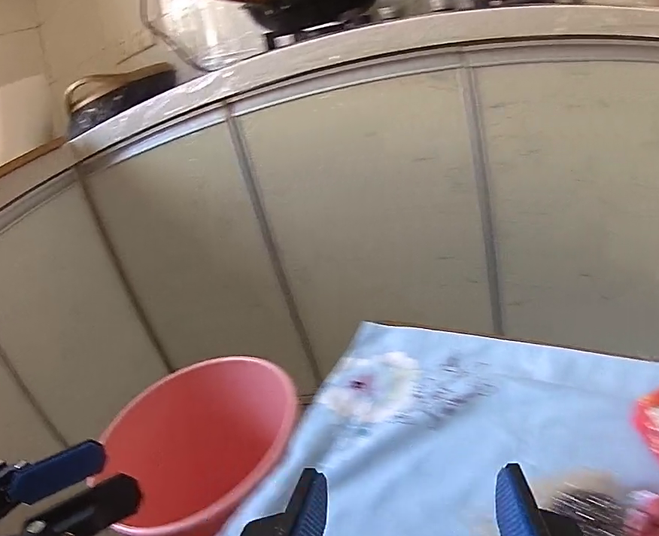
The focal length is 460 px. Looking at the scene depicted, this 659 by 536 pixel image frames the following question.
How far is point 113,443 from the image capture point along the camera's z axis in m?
0.42

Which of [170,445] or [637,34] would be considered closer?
[170,445]

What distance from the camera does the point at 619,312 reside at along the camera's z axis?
30.74 inches

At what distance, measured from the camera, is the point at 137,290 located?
1.01m

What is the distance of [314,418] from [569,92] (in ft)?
2.05

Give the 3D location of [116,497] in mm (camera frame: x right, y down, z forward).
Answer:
(-91, 87, 158)

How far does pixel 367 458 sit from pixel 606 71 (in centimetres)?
67.9

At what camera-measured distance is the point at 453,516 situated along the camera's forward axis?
0.26 metres

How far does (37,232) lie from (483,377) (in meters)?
0.83

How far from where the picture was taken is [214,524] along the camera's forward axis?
0.30 meters

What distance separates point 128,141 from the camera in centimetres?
84.4

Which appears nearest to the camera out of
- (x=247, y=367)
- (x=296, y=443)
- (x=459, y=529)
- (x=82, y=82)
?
(x=459, y=529)

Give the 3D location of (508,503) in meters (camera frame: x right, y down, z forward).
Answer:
(0.043, 0.056, 0.096)

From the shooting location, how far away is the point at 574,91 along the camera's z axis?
0.63 metres

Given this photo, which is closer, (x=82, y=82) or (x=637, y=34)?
(x=637, y=34)

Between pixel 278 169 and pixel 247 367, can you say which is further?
pixel 278 169

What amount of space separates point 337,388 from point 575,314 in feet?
2.06

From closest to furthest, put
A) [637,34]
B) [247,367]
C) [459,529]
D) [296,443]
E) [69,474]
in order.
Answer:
[69,474]
[459,529]
[296,443]
[247,367]
[637,34]

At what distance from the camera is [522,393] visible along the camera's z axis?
330 mm

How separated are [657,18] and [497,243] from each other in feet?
1.64

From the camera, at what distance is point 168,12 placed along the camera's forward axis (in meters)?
1.26

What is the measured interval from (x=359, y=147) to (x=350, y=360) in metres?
0.45

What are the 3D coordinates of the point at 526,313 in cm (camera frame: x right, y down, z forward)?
(37.8, 8.0, 83.3)
